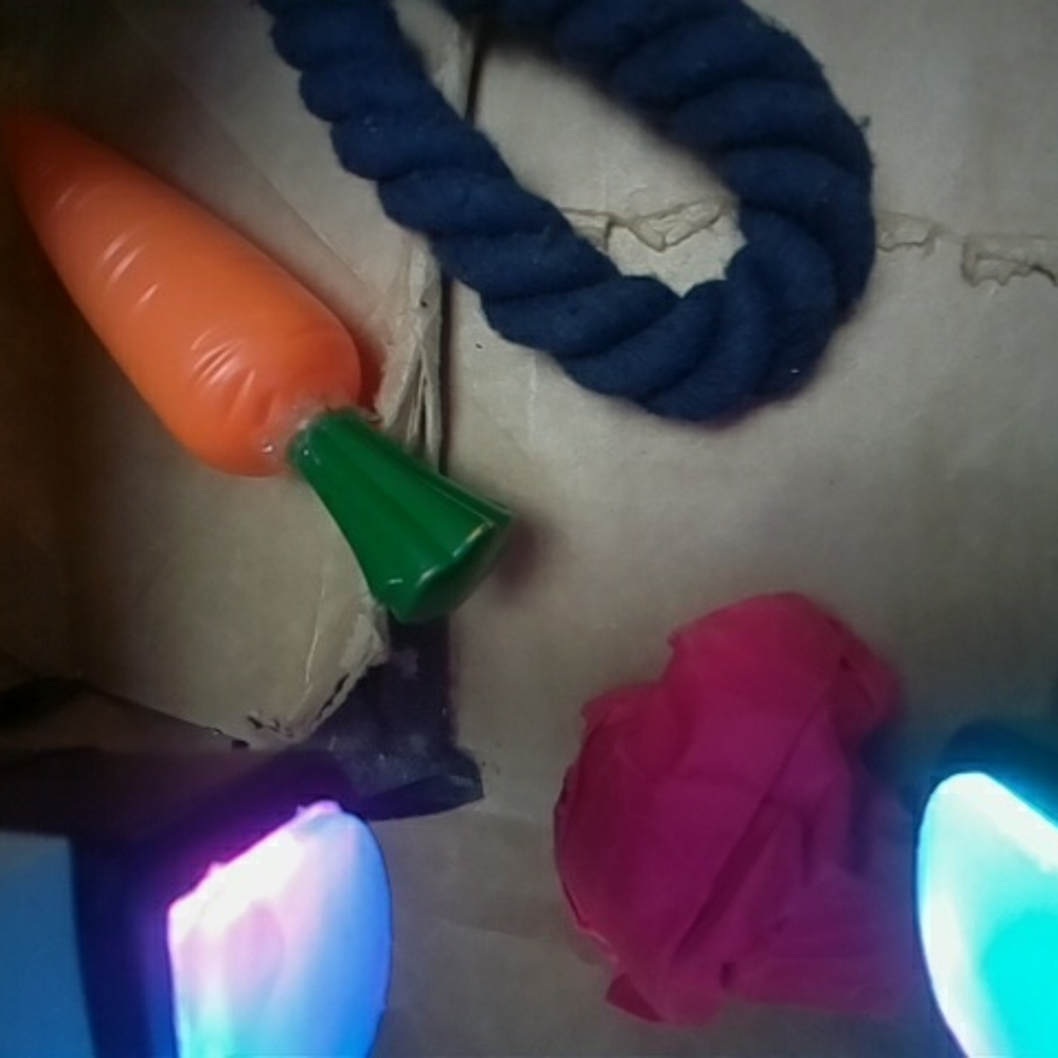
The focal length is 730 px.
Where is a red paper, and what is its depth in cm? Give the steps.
Pixel: (726, 805)
Edge pixels: (727, 607), (727, 1003)
Size in the image = 1003 - 607 = 396 px
Real size ≈ 4.8 cm
Depth = focal length * real size / size in the image = 730 * 4.8 / 396 = 8.8 cm
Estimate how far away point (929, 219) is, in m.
0.099
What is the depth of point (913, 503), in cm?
10.7
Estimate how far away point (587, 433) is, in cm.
11.4
